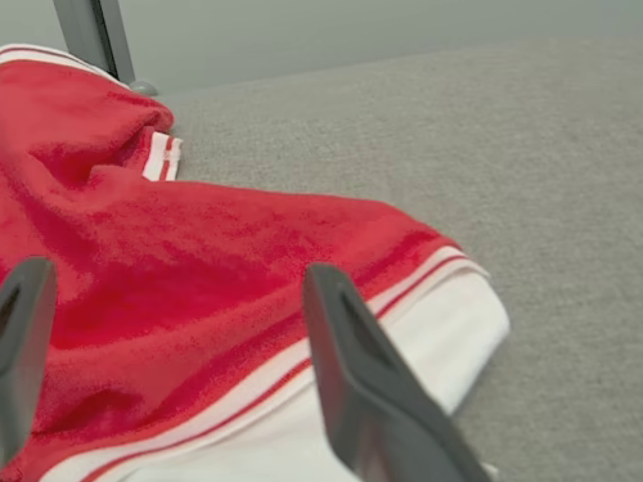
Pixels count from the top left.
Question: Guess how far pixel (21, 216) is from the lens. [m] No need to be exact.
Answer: 0.22

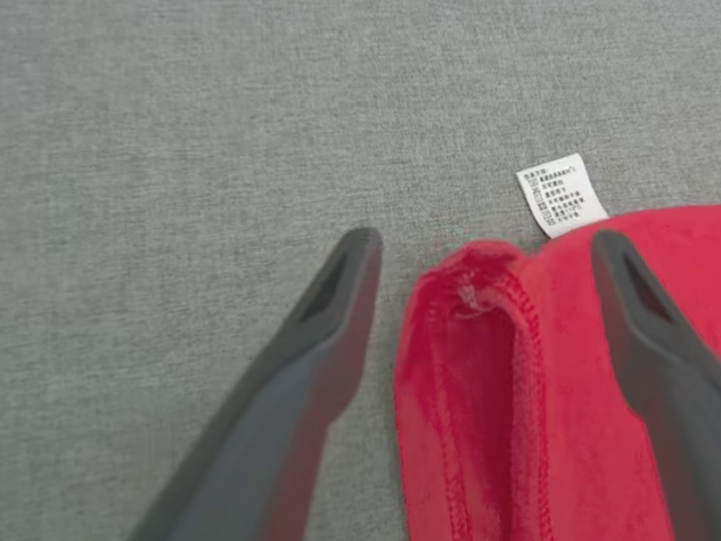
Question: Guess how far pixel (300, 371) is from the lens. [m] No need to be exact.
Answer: 0.08

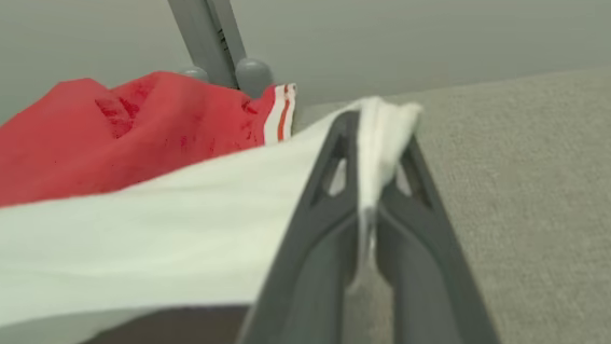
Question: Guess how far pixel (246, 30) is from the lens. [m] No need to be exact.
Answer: 0.59

